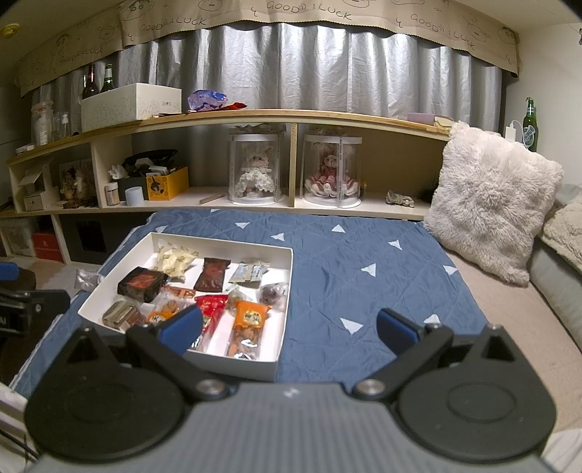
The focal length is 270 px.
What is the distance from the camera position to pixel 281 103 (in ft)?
3.07

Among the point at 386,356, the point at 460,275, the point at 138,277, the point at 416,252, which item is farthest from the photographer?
the point at 416,252

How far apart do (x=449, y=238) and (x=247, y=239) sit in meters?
0.52

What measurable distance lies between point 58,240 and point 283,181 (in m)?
1.03

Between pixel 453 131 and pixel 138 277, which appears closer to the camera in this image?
pixel 138 277

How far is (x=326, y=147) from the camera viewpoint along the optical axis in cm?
81.1

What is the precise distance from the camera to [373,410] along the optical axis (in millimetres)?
48

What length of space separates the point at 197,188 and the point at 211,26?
676mm

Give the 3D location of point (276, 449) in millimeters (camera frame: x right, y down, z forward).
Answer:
(-3, 37, 39)

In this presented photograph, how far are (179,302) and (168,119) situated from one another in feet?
1.84

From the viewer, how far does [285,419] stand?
0.154 feet

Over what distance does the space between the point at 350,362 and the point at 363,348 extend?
35 millimetres

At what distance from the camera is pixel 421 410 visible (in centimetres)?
4.5

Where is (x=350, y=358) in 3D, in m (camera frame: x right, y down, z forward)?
(0.087, 0.163, 0.366)

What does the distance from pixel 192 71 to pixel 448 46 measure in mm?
1053

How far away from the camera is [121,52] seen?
0.77 m

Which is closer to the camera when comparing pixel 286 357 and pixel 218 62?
pixel 286 357

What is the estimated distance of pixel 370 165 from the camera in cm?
95.6

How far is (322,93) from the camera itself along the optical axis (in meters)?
0.90

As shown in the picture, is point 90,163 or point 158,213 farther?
point 90,163

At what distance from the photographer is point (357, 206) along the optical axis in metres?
0.83

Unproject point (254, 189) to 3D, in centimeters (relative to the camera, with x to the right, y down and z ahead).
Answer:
(-10.9, -17.5, 80.4)

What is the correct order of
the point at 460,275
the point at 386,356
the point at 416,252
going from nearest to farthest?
the point at 386,356, the point at 460,275, the point at 416,252
